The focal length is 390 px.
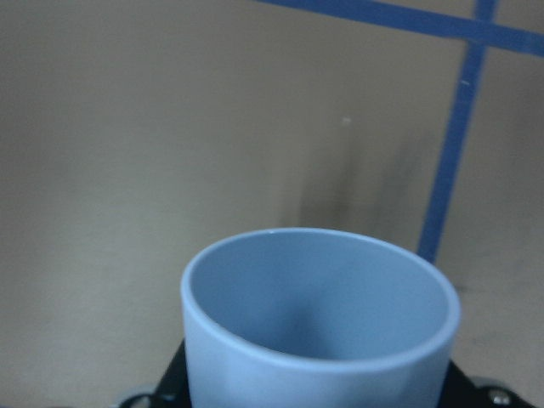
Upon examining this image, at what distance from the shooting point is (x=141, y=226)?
197mm

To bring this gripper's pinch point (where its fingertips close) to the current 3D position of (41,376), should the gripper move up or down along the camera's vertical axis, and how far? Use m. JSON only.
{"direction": "down", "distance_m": 0.032}

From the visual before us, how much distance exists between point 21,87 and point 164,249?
10.4 centimetres

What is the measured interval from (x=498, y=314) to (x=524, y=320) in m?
0.014

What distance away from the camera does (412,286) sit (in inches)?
5.57

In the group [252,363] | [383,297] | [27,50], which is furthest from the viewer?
[27,50]

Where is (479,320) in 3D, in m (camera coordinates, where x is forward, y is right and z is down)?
(0.199, 0.105, 0.058)

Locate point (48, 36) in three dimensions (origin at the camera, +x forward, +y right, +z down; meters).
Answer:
(0.187, -0.106, -0.080)

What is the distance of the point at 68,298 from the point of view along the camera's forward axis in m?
0.201

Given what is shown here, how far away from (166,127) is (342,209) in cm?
9.4

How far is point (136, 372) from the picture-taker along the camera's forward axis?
0.674 feet

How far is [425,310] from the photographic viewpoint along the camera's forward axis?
0.140 metres

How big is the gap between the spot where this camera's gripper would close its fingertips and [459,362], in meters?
0.095

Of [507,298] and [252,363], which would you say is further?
[507,298]

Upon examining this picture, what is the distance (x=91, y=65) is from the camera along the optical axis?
18.8 centimetres

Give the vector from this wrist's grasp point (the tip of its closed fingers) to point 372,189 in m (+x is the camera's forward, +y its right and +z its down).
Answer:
(0.032, 0.036, -0.066)

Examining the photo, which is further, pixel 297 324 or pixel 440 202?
pixel 440 202

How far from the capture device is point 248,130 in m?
0.190

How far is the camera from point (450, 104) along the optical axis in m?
0.187

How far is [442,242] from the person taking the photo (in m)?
0.195

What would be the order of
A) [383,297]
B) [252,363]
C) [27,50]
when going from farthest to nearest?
1. [27,50]
2. [383,297]
3. [252,363]

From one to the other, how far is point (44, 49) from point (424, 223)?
0.201 meters

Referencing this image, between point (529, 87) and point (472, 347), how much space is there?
131 millimetres

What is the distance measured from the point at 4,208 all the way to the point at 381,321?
18.6 centimetres

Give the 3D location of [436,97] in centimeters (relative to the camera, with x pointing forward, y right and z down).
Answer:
(18.7, 7.7, -5.1)

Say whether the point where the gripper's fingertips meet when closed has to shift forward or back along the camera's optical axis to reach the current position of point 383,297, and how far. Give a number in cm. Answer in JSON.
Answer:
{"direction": "back", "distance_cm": 2.3}

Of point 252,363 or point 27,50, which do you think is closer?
point 252,363
